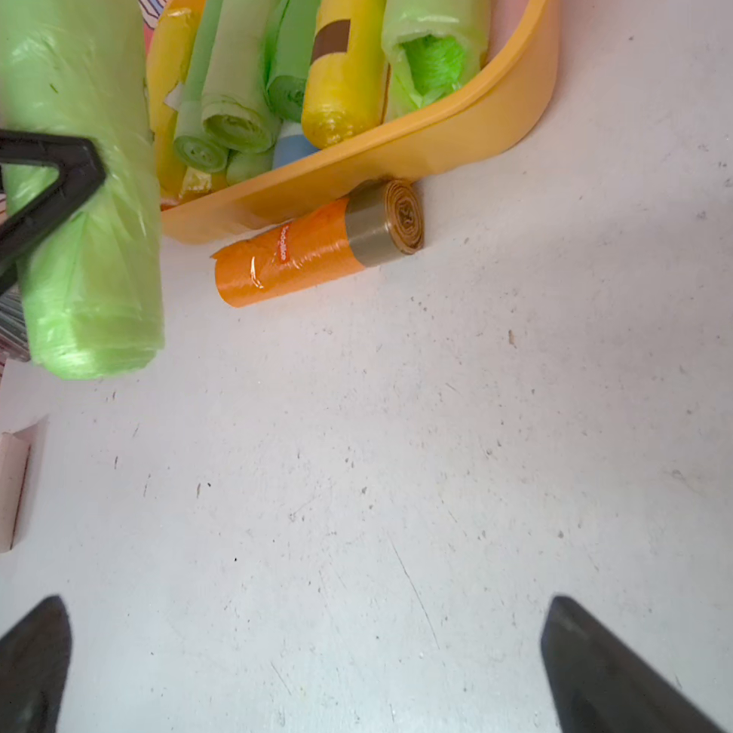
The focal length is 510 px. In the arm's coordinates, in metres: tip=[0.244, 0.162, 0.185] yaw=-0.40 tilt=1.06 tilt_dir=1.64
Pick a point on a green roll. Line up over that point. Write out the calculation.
Green roll: pixel (60, 11)
Where the gripper would land: (562, 603)
Offset right in the image ≈ -0.084 m
Offset up in the image ≈ 0.187 m
Image right, in the arm's axes = (cos(yaw), sin(yaw)) = (cos(-0.40), sin(-0.40)) = (0.921, -0.389)
Image up, in the arm's axes = (-sin(yaw), cos(yaw)) = (0.389, 0.921)
Move = offset right × image right + offset up × image up = -0.084 × (0.921, -0.389) + 0.187 × (0.389, 0.921) = (-0.005, 0.205) m
New position = tip + move = (0.244, 0.162) + (-0.005, 0.205) = (0.239, 0.367) m
Distance to move = √((-0.005)² + 0.205²) = 0.205 m
Already lined up (within 0.02 m)? 0.205 ≥ 0.02, so no
